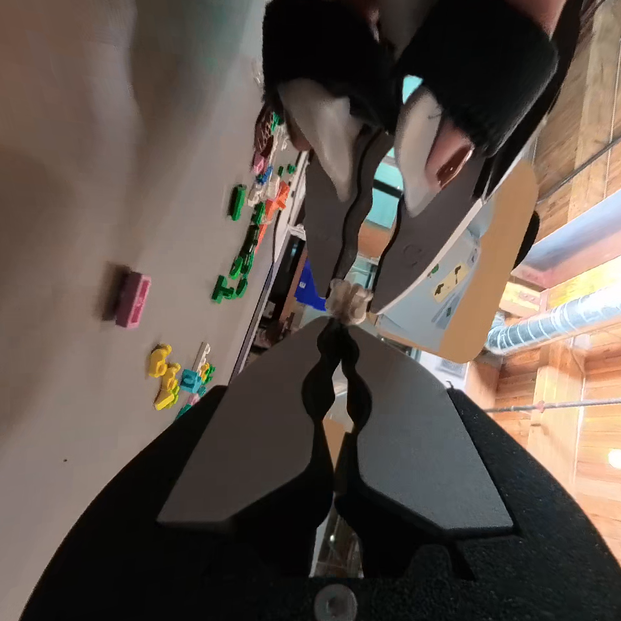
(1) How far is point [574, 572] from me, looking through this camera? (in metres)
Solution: 0.049 metres.
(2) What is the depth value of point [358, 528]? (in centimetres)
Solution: 7.0 centimetres.
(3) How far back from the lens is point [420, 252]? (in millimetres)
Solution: It's 135 millimetres away.
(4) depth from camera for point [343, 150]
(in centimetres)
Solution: Somewhere near 13.5 centimetres.
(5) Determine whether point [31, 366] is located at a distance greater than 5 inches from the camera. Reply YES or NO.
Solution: NO
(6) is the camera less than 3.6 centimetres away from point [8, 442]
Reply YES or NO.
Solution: NO
